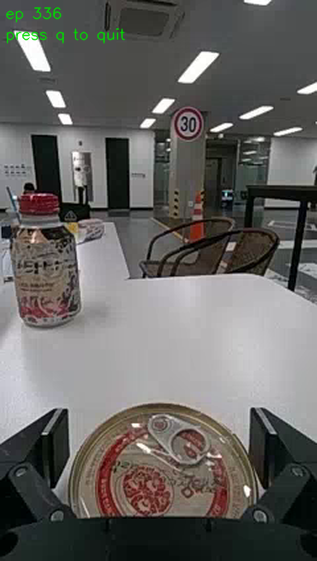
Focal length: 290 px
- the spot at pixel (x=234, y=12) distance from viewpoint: 285.5cm.
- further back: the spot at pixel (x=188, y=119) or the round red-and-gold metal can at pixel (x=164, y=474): The spot at pixel (x=188, y=119).
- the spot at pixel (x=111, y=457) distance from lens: 12.8cm.
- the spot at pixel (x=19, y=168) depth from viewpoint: 778.8cm.
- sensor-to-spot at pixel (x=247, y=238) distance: 133.4cm.
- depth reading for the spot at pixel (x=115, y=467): 12.3cm.
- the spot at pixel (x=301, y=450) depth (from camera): 11.5cm.
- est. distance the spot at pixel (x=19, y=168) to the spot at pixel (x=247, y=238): 818.6cm.
